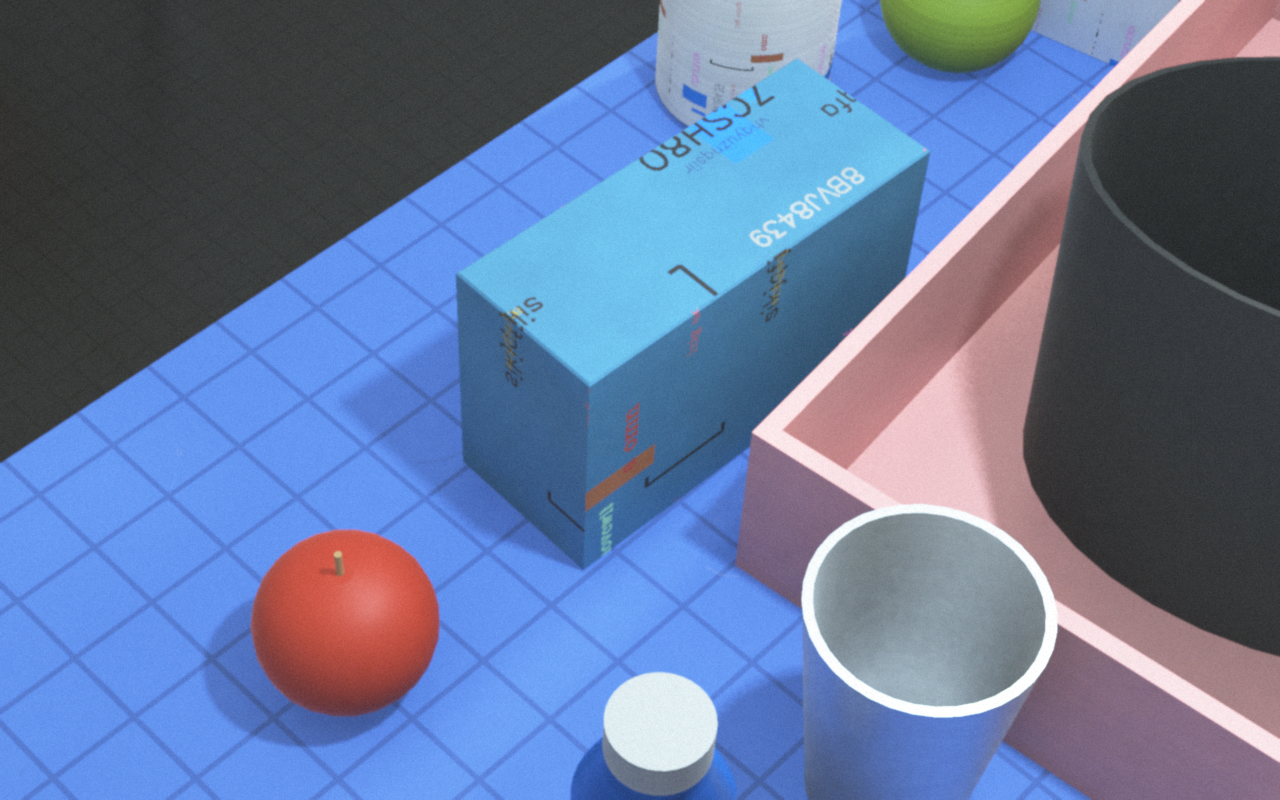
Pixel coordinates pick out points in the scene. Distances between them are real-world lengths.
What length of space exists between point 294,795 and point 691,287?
0.687ft

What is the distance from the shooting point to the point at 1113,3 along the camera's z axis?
0.910 meters

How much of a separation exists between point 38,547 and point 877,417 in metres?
0.302

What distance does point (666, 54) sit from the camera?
878 millimetres

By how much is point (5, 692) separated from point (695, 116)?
363 mm

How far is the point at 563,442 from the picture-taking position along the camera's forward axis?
0.707m

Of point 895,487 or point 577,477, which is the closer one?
point 577,477

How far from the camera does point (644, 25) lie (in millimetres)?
2291

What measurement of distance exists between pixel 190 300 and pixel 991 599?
1.468 metres

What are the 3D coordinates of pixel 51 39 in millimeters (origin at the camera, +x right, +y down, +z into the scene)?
(-618, -378, 2239)

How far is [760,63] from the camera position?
85.4cm

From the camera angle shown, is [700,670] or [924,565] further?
[700,670]

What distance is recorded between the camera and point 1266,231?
0.788m

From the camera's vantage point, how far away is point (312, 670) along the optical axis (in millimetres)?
672

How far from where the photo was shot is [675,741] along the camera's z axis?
0.558 metres

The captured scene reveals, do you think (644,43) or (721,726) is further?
(644,43)

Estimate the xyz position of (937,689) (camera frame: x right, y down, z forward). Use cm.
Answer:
(9.7, 9.4, 69.3)
